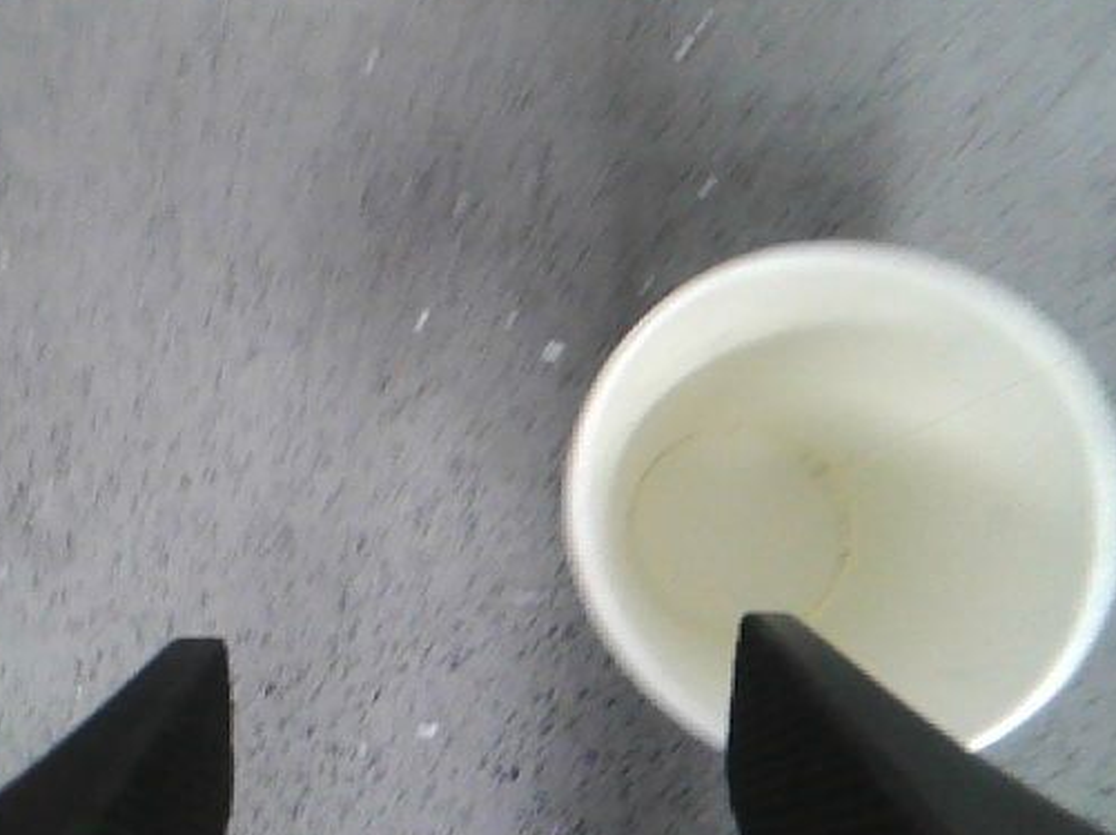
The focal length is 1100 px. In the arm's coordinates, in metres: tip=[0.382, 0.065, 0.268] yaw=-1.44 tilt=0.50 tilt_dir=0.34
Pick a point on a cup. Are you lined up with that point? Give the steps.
Cup: at (845, 435)
Where the gripper would land: (537, 596)
Gap right in the image: about 0.078 m
Gap up in the image: about 0.043 m
Image right, in the arm's axes = (cos(yaw), sin(yaw)) = (cos(-1.44), sin(-1.44)) = (0.130, -0.991)
Image up, in the arm's axes = (-sin(yaw), cos(yaw)) = (0.991, 0.130)
Move = gap right * image right + gap up * image up = 0.078 * (0.130, -0.991) + 0.043 * (0.991, 0.130) = (0.053, -0.072) m
Goal = tip + move = (0.382, 0.065) + (0.053, -0.072) = (0.435, -0.007) m
Distance to move = sqrt(0.053^2 + (-0.072)^2) = 0.089 m
Lined up (within 0.02 m)? 0.089 >= 0.02, so no
